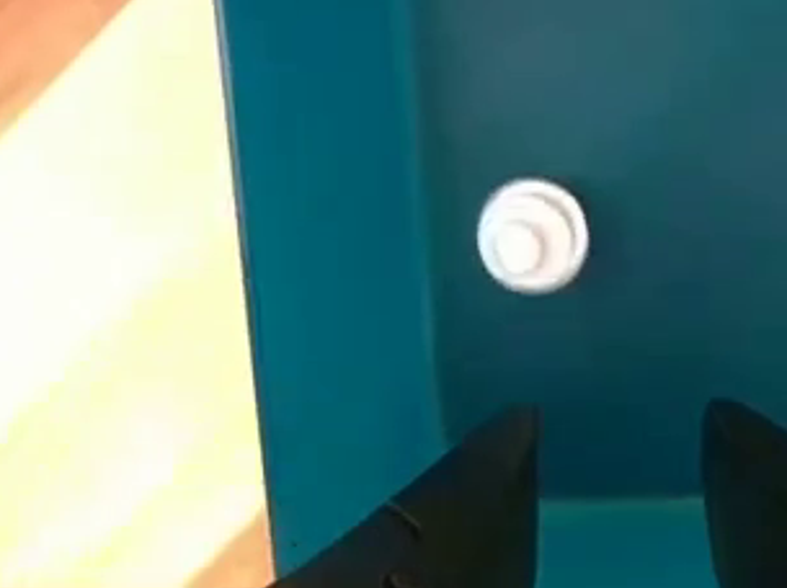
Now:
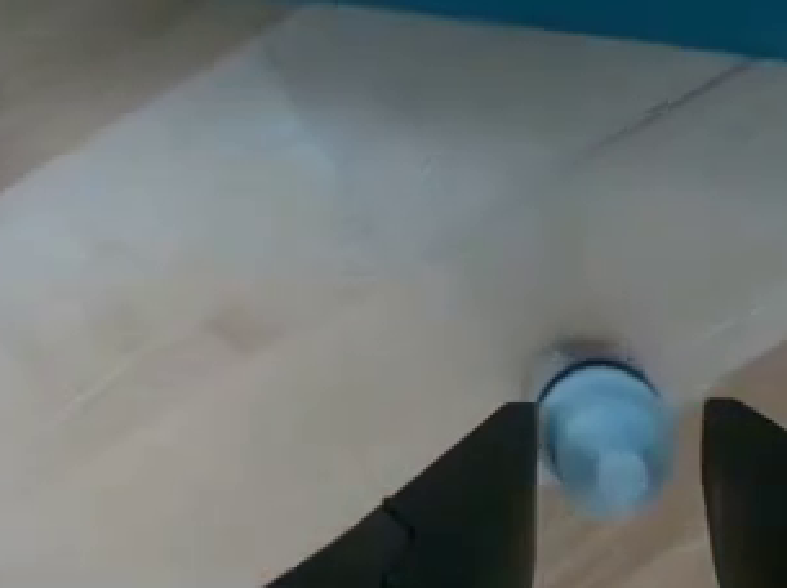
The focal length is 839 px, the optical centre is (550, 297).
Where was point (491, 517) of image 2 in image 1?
on the gripper
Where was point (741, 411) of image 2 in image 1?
on the gripper
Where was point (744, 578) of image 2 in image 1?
on the gripper
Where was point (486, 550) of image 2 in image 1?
on the gripper
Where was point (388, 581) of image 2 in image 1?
on the gripper
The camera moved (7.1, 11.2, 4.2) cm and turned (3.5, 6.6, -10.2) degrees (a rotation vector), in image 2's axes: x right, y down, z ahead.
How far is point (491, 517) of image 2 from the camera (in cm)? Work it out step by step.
Match in image 1: it moves with the camera, so can't triangulate
Estimated depth ≈ 7.3 cm
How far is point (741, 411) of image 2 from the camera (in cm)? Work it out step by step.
Match in image 1: it moves with the camera, so can't triangulate
Estimated depth ≈ 10.0 cm
